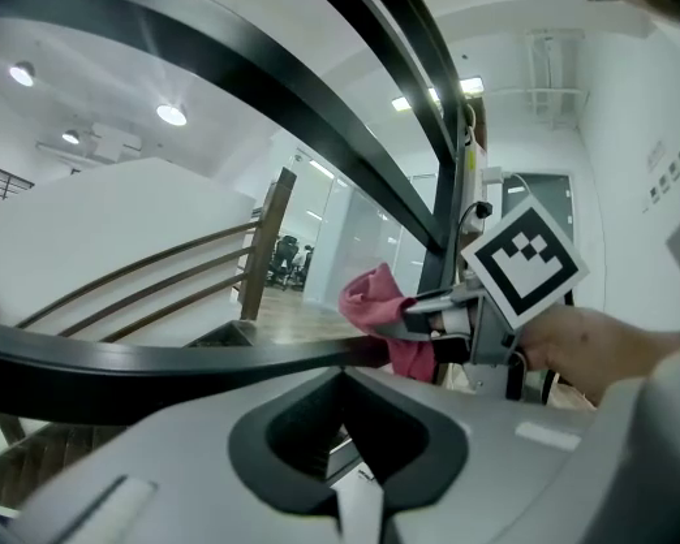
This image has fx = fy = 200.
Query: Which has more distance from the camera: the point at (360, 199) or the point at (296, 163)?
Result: The point at (360, 199).
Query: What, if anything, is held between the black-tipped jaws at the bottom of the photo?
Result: Nothing
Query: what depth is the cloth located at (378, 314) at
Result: 18.3 cm.
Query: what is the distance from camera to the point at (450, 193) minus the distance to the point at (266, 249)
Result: -106.4 cm.
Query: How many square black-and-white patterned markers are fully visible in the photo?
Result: One
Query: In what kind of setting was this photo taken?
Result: It was taken indoors, beside a staircase with dark railings in what appears to be an office building.
